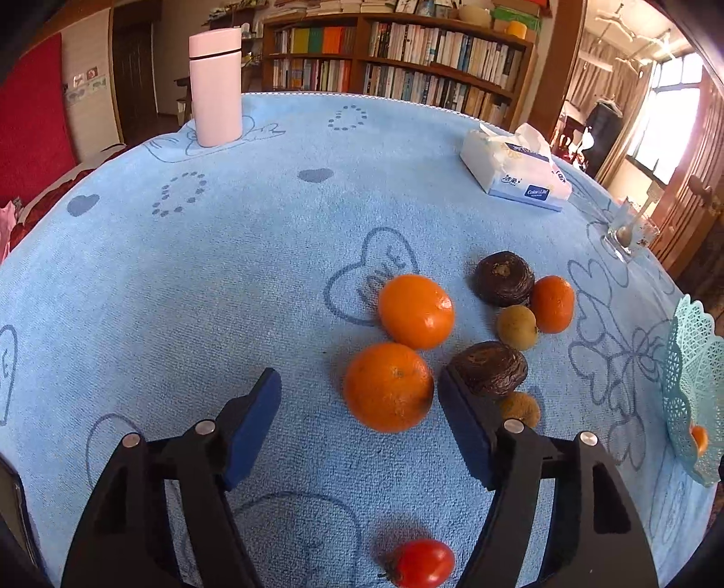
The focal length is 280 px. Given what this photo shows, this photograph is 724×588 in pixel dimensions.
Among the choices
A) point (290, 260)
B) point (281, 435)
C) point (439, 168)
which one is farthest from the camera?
point (439, 168)

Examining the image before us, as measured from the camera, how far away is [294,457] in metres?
0.107

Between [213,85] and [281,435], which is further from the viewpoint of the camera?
[213,85]

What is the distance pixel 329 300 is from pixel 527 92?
137.2 cm

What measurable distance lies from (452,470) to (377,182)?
230mm

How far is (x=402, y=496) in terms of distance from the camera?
10.1 cm

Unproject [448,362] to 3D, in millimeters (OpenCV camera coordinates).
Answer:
(49, 35, 145)

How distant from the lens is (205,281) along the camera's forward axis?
0.154 m

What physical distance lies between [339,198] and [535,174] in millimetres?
218

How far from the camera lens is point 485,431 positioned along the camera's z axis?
70 mm

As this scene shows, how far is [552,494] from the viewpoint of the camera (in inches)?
3.84

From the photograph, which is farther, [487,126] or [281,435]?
[487,126]

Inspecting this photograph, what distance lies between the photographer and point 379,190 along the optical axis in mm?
229

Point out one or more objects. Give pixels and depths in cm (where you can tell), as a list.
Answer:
- blue tablecloth (226, 253): 16.9 cm
- cherry tomato (423, 562)

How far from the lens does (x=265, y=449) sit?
107mm

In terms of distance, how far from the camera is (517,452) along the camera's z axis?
59 mm

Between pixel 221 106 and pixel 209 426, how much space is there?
0.344 metres

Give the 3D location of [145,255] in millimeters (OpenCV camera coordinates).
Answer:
(-152, -30, 154)
